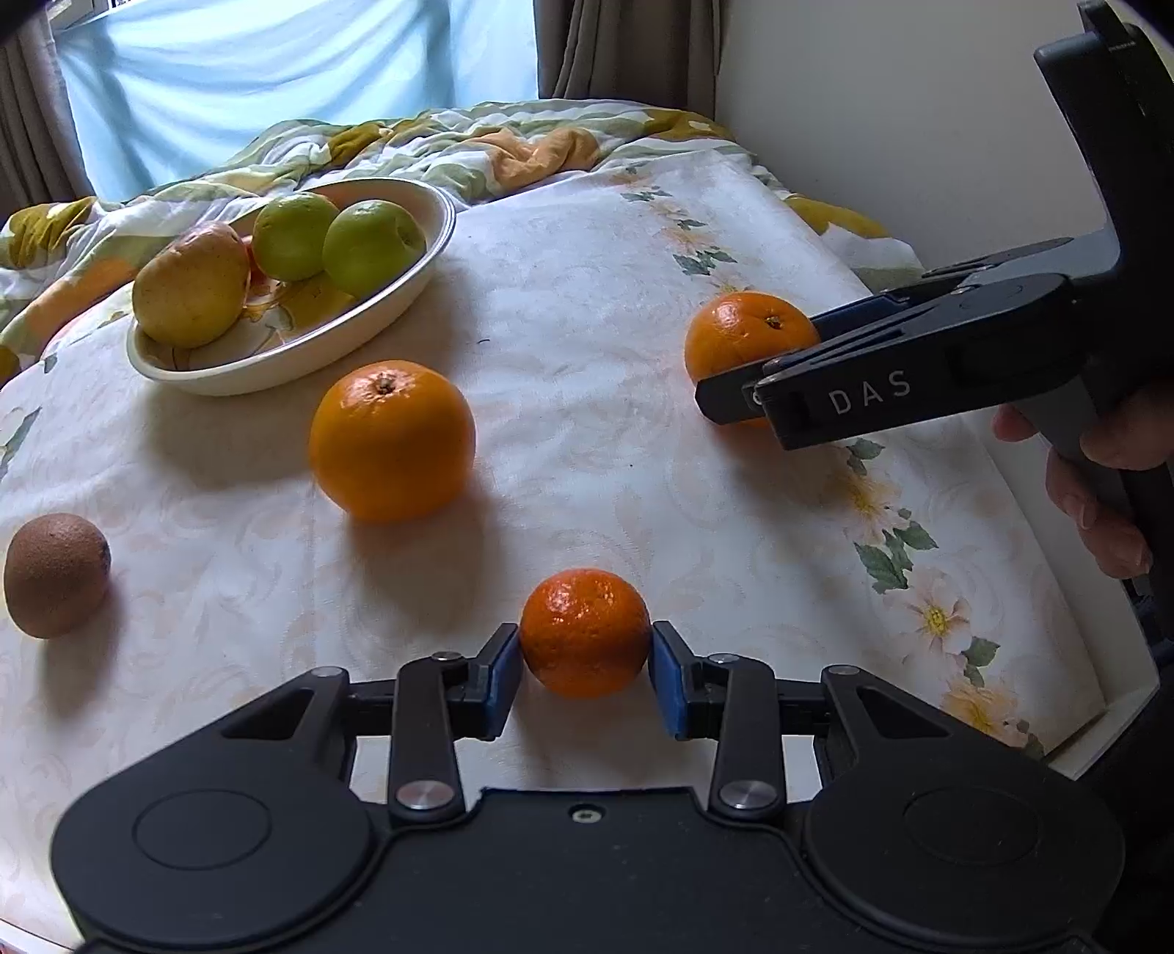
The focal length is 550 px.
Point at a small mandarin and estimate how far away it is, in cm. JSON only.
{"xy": [585, 632], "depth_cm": 12.8}
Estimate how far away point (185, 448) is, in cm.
20.3
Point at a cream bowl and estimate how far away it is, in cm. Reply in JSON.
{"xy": [412, 282], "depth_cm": 21.8}
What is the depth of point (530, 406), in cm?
21.6
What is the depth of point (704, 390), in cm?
19.5
